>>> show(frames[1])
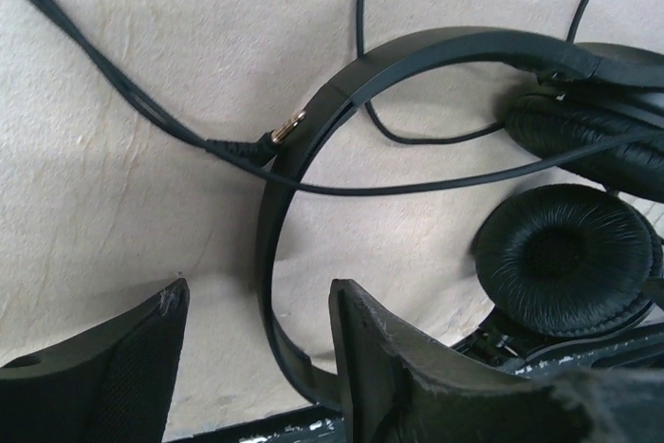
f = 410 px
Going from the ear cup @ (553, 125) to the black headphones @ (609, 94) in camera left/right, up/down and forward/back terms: 9 millimeters right, 7 millimeters up and 14 millimeters back.
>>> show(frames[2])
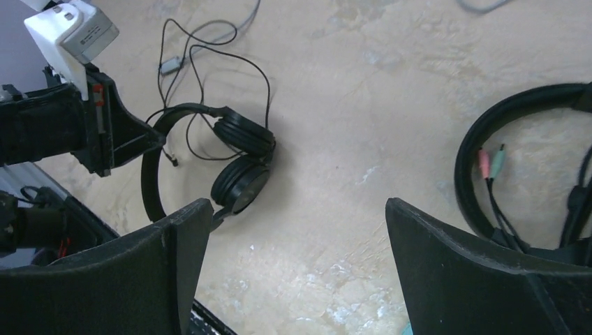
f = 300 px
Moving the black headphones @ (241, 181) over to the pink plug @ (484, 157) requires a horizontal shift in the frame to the right.
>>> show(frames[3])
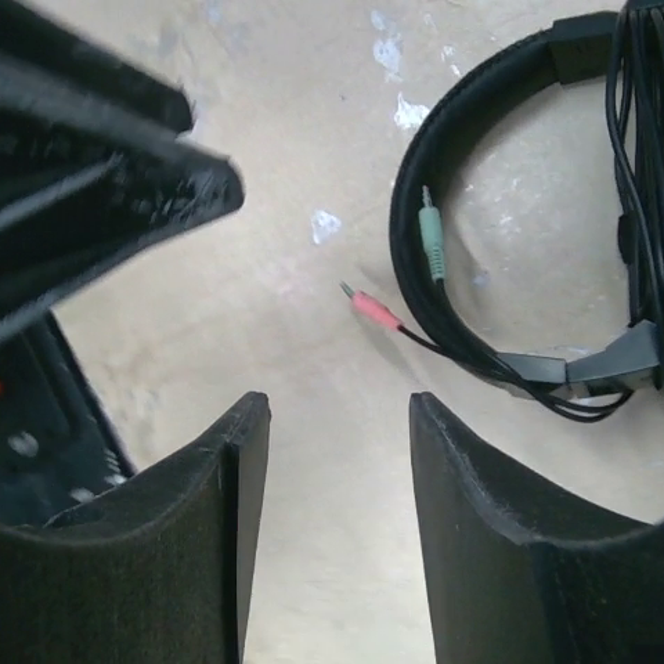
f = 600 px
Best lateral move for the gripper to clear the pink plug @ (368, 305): left.
